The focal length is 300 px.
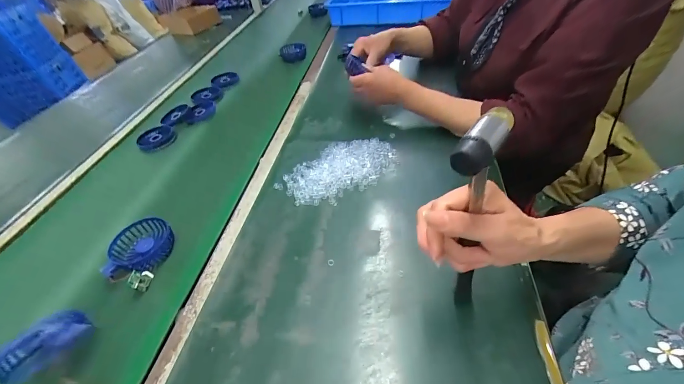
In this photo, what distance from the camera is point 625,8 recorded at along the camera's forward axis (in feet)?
1.338

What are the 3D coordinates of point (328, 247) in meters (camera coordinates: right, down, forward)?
(-0.019, 0.081, 0.432)

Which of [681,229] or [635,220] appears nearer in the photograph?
[681,229]

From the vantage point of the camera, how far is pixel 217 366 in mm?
333

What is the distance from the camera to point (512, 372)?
30.2cm

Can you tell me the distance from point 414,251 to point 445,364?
13.9cm

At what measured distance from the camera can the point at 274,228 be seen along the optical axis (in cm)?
46.3

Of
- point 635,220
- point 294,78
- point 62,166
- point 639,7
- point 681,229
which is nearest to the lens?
point 681,229

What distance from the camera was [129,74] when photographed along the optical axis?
1490 millimetres

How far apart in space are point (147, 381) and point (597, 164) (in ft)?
4.786

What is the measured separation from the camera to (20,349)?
1.078ft

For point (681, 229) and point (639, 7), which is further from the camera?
point (639, 7)

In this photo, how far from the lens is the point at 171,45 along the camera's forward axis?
1.329m

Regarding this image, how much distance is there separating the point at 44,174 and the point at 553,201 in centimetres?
269.1

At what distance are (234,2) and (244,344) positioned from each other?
180.1 centimetres

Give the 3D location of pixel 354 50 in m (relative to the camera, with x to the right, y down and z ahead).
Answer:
(0.030, -0.330, 0.692)

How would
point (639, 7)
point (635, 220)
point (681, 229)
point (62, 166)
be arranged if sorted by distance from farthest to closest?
point (62, 166) → point (639, 7) → point (635, 220) → point (681, 229)

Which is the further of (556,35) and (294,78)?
(294,78)

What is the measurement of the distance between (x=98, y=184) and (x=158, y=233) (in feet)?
1.984

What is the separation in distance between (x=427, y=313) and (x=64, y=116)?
216.4 cm

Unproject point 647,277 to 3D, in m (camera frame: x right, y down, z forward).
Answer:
(0.266, 0.074, 0.259)

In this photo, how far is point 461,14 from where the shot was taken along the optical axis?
67.6 centimetres

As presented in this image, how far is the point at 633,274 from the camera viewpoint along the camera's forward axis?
0.887 feet
